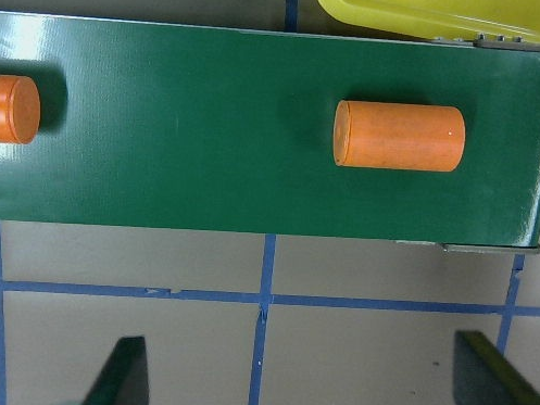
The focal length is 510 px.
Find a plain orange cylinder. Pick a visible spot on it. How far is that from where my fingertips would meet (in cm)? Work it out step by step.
Where the fingertips would meet: pixel (296, 344), depth ≈ 16.0 cm
Plain orange cylinder: pixel (399, 136), depth ≈ 33.8 cm
Ahead = object depth - fingertip depth = 33.8 - 16.0 = 17.8 cm
Right of the fingertips ≈ 8.2 cm
Down from the fingertips ≈ -7.6 cm
Total distance = √(ahead² + right² + down²) = √(17.8² + 8.2² + (-7.6)²) = 21.0 cm
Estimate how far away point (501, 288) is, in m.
0.482
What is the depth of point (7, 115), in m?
0.321
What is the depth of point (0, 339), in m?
0.474
